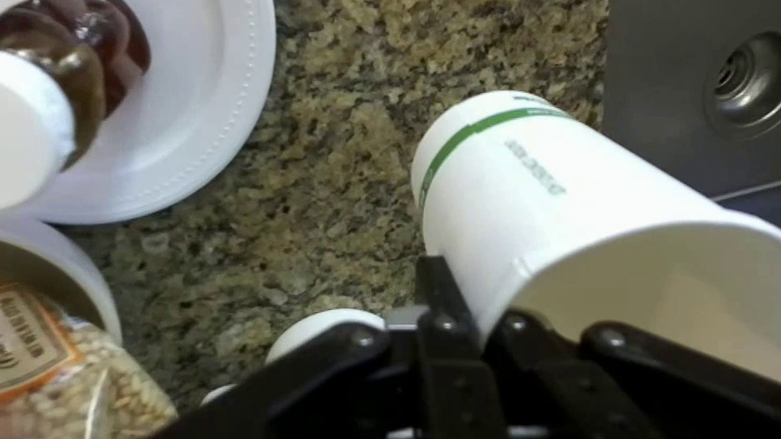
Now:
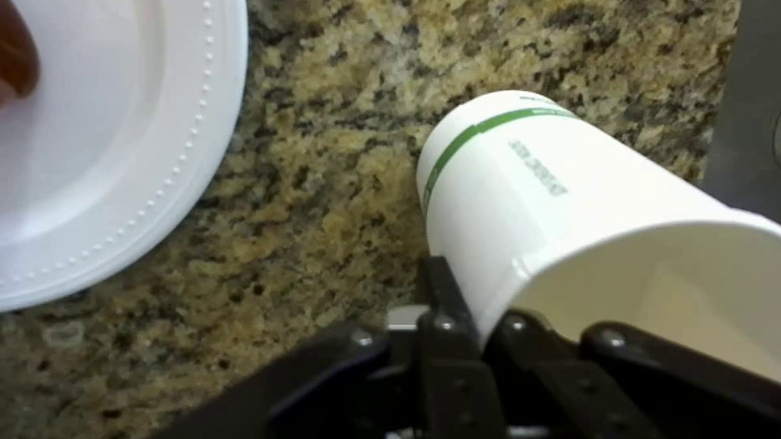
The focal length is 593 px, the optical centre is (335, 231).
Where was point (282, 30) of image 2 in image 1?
[296, 27]
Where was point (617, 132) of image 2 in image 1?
[532, 89]
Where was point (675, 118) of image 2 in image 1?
[573, 76]
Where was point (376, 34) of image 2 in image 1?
[358, 27]
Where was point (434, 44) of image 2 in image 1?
[396, 32]
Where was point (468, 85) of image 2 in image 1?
[422, 59]
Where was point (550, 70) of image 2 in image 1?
[478, 46]
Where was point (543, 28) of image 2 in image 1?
[470, 18]
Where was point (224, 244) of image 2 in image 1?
[262, 176]
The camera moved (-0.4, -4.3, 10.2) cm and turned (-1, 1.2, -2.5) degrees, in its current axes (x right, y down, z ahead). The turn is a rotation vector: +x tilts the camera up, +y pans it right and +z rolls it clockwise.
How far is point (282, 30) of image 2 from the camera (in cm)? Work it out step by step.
In image 1: (296, 27)
Lens distortion: small
Without the rotation = (296, 27) rotated by (1, -1.2, 2.5) degrees = (292, 13)
Shift in y = 13 - 30 = -17 px
Pixels from centre = 13 - 231 = -218 px
Depth = (focal length * move down - pixels from centre * move ahead) / shift = (593 * (-4.3) - (-218) * 10.2) / (-17) = (-2549.9 - (-2223.6)) / (-17) = -326.3 / (-17) = 19.2 cm
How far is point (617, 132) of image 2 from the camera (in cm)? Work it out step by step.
In image 1: (532, 89)
Lens distortion: small
Without the rotation = (532, 89) rotated by (1, -1.2, 2.5) degrees = (525, 87)
Shift in x = 525 - 617 = -92 px
Pixels from centre = 525 - 335 = 190 px
Depth = (focal length * move right - pixels from centre * move ahead) / shift = (593 * (-0.4) - 190 * 10.2) / (-92) = (-237.2 - 1938) / (-92) = -2175.2 / (-92) = 23.6 cm
